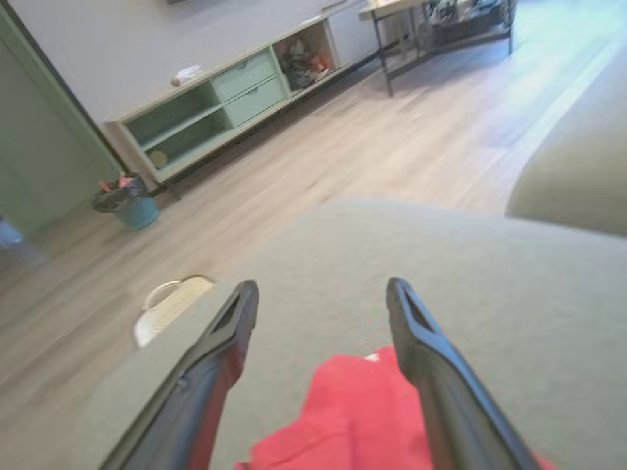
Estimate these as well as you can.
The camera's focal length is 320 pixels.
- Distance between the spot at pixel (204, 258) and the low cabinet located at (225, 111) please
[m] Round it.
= 1.07
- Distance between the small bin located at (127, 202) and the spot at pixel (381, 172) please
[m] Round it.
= 1.34
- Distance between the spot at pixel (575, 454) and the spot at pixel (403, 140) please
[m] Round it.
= 1.44
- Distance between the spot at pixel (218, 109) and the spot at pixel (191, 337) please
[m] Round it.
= 1.90
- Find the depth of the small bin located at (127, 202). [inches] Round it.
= 68
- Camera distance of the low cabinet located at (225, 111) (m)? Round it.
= 1.97
